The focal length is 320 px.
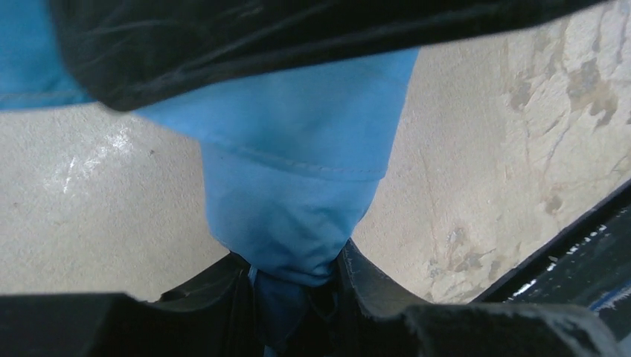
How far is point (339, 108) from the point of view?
0.088 m

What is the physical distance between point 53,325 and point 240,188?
0.061 meters

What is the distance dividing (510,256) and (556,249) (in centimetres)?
3.9

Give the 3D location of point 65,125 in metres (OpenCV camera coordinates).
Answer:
(-0.098, -0.021, 0.122)

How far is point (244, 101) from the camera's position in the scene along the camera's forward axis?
0.263ft

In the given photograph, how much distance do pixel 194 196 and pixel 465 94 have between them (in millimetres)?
144

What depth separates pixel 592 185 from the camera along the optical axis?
213mm

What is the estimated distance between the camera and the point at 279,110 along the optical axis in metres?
0.083

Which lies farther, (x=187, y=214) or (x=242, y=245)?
(x=187, y=214)

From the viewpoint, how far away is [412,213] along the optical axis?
0.585ft

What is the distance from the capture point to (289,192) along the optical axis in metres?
0.091

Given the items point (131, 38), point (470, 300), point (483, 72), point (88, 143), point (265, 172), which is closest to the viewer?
point (131, 38)

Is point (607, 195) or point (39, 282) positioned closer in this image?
point (39, 282)

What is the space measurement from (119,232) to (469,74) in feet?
0.603

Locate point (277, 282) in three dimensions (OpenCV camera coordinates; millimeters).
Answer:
(-11, 27, 83)

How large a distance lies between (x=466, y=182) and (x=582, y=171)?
0.296 feet

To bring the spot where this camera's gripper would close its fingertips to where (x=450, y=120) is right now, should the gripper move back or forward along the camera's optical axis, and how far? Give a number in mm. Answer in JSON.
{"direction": "forward", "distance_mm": 21}

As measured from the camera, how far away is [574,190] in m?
0.209

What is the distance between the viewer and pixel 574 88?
18.6 centimetres

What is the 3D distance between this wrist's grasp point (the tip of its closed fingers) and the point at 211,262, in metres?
0.047

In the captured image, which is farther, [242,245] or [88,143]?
[88,143]

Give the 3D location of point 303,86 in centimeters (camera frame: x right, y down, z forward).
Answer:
(-0.4, -2.4, 8.3)

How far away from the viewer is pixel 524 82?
0.176 m

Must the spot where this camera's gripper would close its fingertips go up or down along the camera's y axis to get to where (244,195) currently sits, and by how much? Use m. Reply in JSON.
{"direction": "up", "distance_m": 0.020}

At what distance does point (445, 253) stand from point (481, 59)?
11.1cm

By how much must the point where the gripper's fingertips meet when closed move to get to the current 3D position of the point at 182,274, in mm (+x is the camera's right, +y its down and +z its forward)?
(-57, 21, 3)

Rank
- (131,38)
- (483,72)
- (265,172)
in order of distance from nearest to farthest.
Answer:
(131,38)
(265,172)
(483,72)
